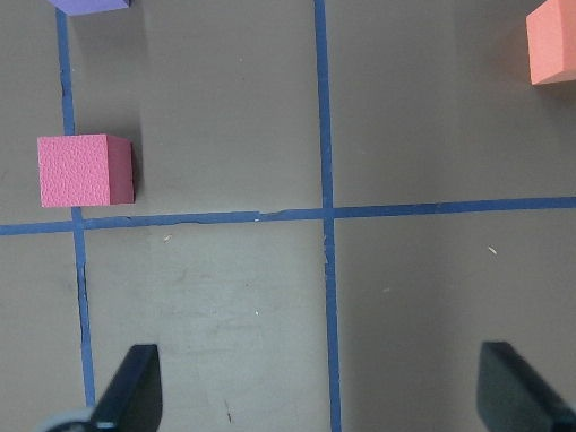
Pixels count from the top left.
lens-to-pixel (x=252, y=19) distance: 19 inches.
range to pixel (x=308, y=118): 19 inches.
camera depth of pixel (x=415, y=208): 19 inches.
pixel (x=212, y=85) ↔ pixel (x=69, y=100) distance: 5 inches.
camera depth of pixel (x=390, y=274): 19 inches.
